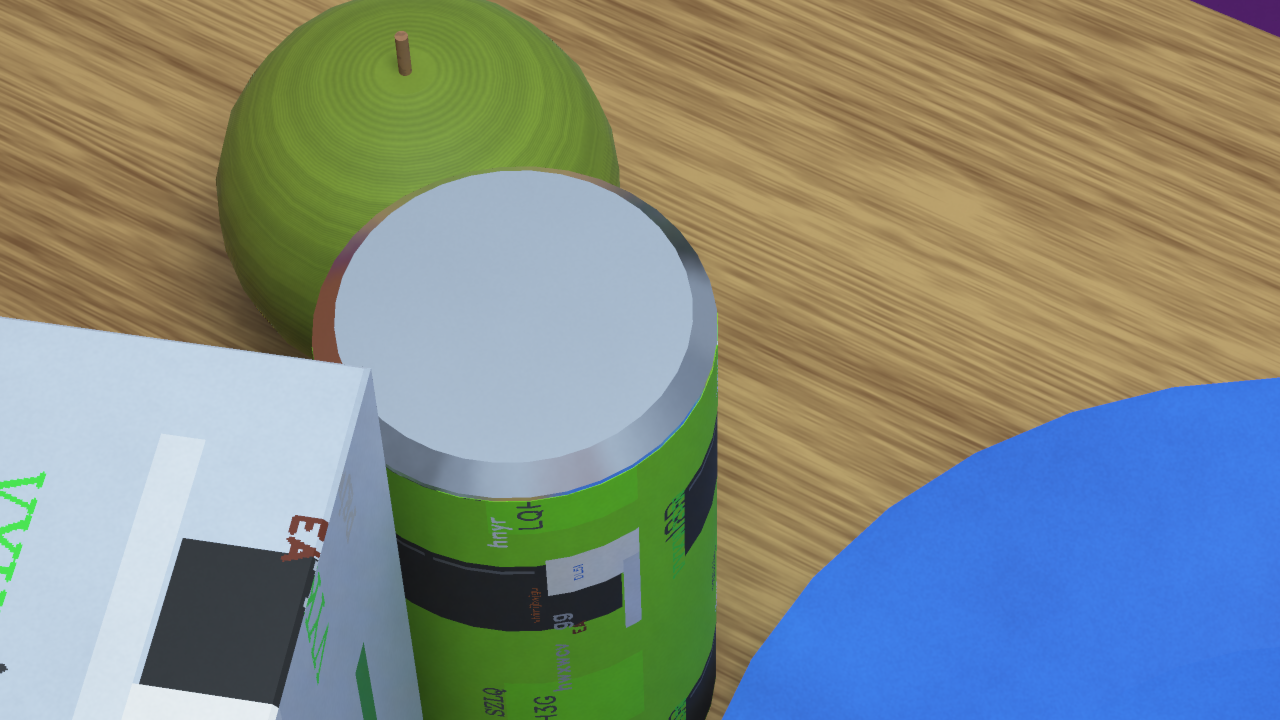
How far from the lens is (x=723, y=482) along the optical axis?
650 mm

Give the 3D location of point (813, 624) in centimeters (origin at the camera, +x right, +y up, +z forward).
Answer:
(3.3, -5.0, 61.0)

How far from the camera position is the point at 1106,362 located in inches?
26.19

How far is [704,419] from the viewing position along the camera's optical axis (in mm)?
529

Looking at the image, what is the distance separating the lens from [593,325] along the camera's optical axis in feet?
1.716

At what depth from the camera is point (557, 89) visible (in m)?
0.626

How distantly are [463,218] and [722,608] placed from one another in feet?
0.425

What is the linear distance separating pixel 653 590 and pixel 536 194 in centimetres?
7.0

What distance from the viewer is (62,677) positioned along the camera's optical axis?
44.1 cm

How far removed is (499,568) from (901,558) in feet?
0.386

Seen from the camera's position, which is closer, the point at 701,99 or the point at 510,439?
the point at 510,439

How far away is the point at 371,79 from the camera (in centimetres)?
61.6

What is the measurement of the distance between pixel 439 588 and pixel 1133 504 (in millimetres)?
159

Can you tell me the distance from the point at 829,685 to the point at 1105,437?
7.7 cm

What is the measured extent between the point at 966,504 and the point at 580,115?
10.6 cm

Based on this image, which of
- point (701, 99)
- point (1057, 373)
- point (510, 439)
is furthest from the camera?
point (701, 99)

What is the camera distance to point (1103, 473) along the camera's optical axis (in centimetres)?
63.1

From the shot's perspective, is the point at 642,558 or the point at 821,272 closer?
the point at 642,558

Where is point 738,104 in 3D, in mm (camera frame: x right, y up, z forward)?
(21, 55, 705)

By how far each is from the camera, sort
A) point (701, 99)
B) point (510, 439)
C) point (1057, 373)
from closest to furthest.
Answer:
point (510, 439), point (1057, 373), point (701, 99)

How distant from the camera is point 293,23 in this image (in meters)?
0.720

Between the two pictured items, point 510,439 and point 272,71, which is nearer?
point 510,439

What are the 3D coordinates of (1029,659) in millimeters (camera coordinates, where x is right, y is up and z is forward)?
(74, -57, 616)
